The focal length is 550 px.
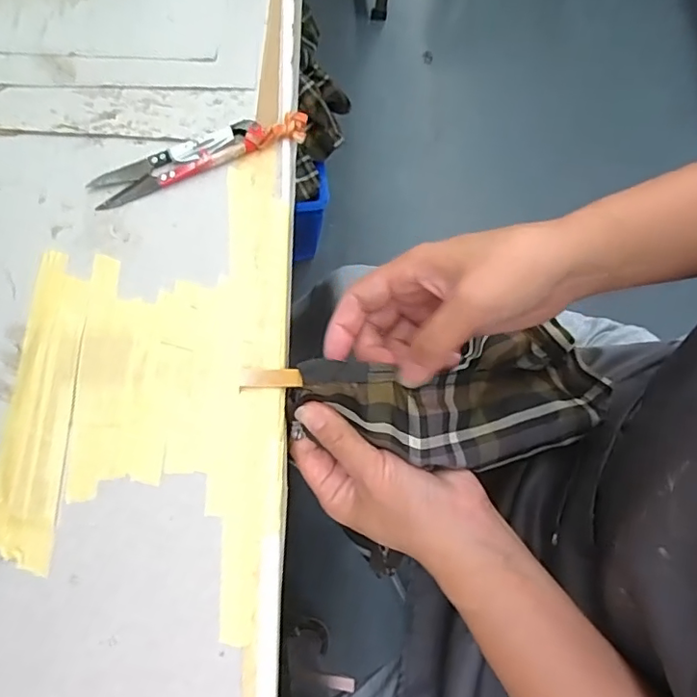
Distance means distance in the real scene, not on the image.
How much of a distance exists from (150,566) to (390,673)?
1.058ft

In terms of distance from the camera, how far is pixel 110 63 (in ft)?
1.173

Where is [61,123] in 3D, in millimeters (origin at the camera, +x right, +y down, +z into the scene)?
(-177, -139, 340)

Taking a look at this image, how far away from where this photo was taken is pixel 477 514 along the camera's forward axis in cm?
29.9

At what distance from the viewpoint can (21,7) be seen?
14.60 inches

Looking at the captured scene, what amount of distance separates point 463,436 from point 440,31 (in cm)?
155.7

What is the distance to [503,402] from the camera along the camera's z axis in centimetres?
33.7

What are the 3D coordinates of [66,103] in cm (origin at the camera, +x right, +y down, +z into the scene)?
(-17.6, -15.3, 34.5)

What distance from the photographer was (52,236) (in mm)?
314

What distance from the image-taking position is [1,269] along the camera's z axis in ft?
0.996

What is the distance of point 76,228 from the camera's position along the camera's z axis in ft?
1.037

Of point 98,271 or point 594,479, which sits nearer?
point 98,271

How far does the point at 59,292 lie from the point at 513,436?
0.270m

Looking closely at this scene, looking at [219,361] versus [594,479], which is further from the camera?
[594,479]

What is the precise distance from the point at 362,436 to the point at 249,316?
0.092m

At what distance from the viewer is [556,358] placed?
15.07 inches

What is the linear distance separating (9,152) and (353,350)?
24.0 centimetres

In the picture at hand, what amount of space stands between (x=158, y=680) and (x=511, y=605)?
6.66 inches

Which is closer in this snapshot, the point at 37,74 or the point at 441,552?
the point at 441,552

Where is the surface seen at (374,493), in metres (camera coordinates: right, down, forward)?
(0.014, 0.077, 0.294)

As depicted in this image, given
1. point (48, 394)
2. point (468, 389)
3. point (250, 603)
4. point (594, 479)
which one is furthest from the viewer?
point (594, 479)

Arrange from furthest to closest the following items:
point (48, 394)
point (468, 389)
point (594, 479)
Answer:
point (594, 479)
point (468, 389)
point (48, 394)

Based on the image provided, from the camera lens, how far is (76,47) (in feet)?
1.185
